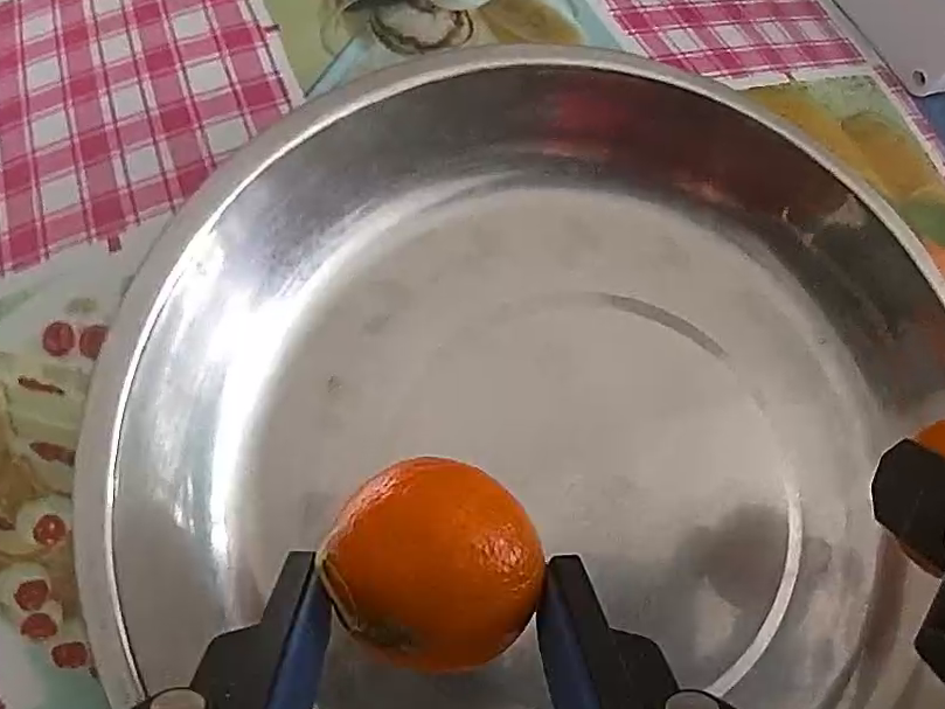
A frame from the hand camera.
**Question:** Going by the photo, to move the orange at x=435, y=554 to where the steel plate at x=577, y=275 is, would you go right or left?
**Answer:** Right.

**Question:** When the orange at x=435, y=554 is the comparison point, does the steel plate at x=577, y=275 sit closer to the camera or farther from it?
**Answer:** Farther.

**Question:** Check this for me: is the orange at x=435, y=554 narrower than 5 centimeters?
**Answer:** Yes.

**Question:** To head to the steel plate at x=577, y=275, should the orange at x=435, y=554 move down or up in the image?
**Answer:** Up.

